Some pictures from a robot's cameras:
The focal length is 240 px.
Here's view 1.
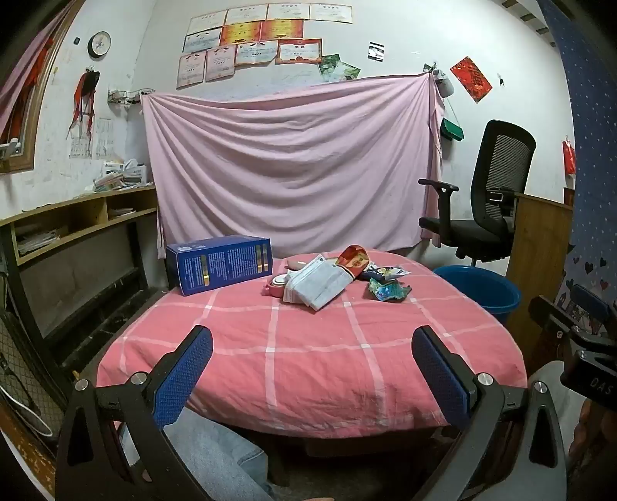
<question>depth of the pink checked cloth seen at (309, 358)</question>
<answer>~22.8 centimeters</answer>
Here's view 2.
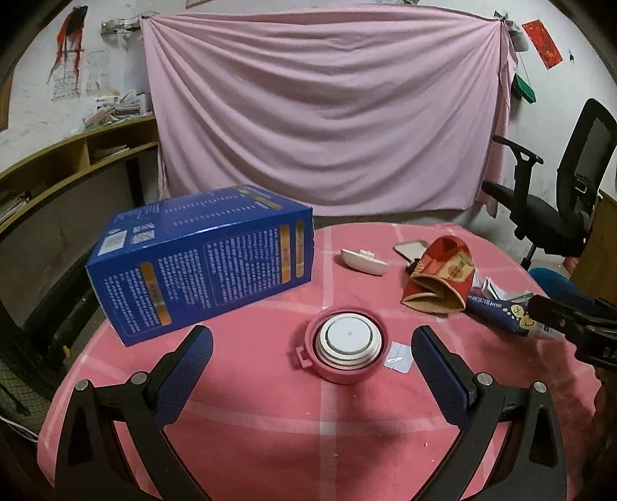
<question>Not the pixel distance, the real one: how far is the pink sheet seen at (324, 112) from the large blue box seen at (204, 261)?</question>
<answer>~92.0 centimeters</answer>
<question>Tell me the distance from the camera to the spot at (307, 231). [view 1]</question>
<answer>~130.1 centimeters</answer>
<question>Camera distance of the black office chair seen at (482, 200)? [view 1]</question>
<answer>~70.9 centimeters</answer>
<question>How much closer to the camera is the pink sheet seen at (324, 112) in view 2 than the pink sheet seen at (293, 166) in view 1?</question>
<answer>34.4 centimeters</answer>
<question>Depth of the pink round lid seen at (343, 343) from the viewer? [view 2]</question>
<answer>~13.5 centimeters</answer>
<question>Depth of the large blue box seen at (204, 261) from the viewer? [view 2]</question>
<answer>~15.5 centimeters</answer>
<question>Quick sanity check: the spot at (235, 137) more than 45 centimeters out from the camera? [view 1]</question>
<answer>yes</answer>
